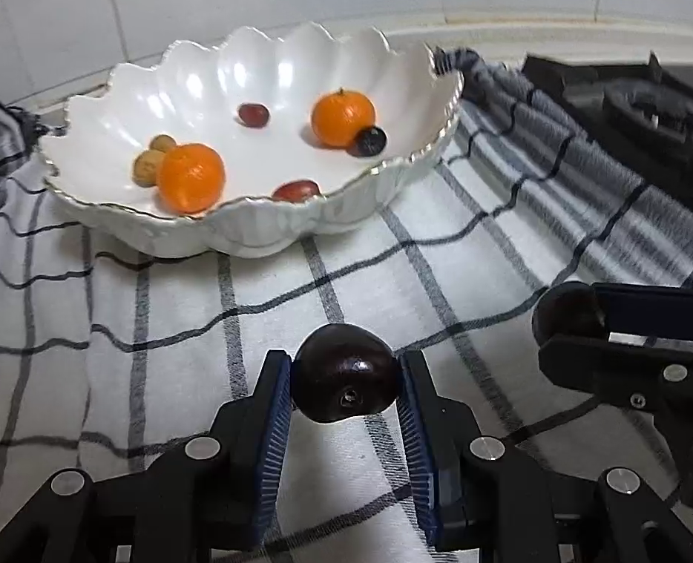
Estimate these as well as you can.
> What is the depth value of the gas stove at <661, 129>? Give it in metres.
Roughly 0.262 metres.
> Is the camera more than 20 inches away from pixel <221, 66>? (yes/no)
No.
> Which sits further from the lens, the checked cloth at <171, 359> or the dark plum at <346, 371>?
The checked cloth is the farther one.
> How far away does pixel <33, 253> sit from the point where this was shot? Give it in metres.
0.270 metres or so.
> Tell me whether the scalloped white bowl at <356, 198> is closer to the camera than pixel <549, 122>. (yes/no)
Yes.
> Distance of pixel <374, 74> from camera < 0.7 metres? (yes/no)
Yes.
